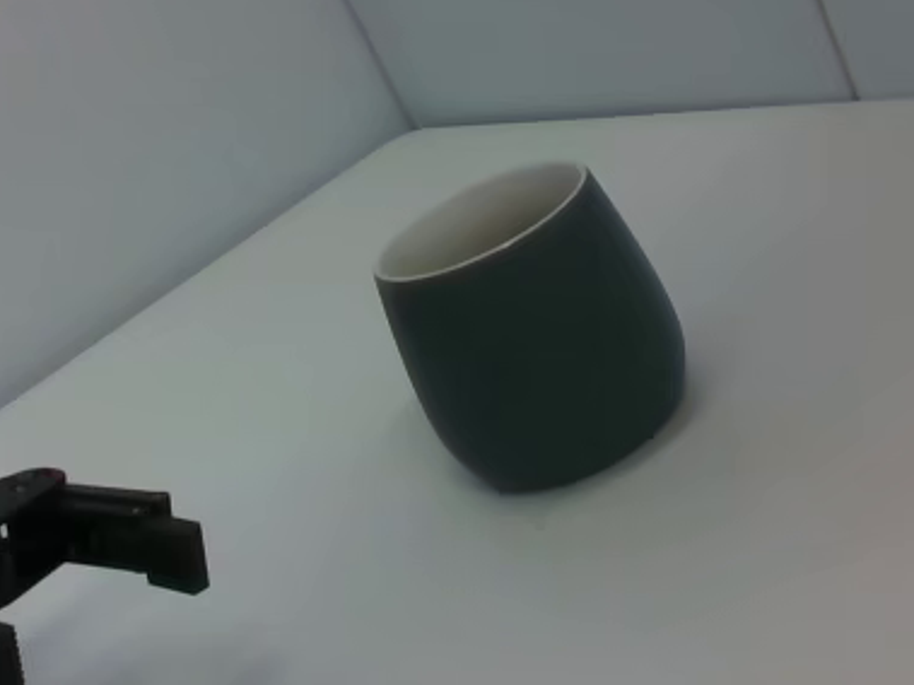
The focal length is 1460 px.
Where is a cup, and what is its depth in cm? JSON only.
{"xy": [534, 324], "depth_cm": 46.1}
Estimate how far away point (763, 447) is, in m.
0.447
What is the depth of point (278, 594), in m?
0.511
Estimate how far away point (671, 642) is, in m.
0.388
